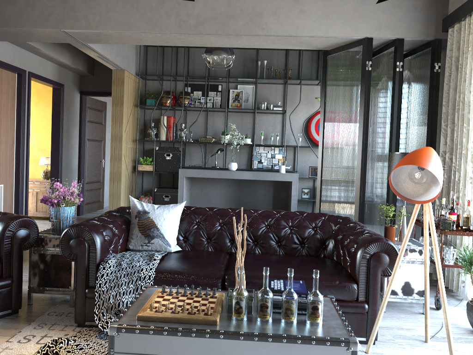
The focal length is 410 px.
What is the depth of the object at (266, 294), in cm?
220.1
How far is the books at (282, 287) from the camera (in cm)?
244.9
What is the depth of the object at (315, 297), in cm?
218.7
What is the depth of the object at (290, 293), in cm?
219.4
